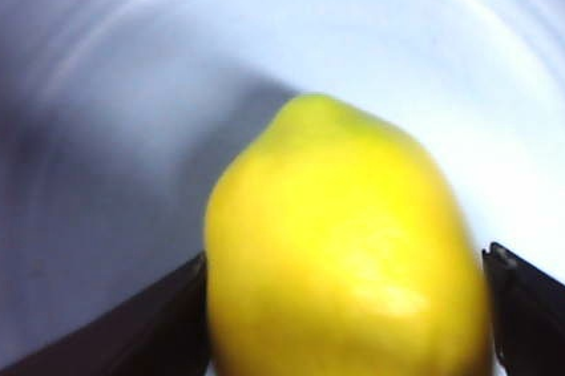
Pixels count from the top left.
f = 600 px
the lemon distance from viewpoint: 9.8 centimeters.
